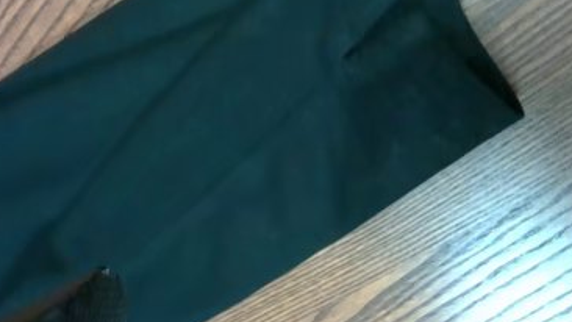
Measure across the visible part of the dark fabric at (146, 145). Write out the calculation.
Actual size ≈ 17.4 cm
Endpoints: (74, 32), (242, 297)
Apparent size = √((242 - 74)² + (297 - 32)²) = 314 px
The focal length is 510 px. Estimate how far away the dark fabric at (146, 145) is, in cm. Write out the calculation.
Depth = focal length · actual size / apparent size = 510 · 17.4 / 314 = 28.3 cm
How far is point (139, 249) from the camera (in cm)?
29.8
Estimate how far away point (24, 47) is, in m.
0.286
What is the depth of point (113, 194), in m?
0.291
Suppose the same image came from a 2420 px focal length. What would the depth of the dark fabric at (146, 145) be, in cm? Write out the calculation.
Depth = focal length · actual size / apparent size = 2420 · 17.4 / 314 = 134.1 cm
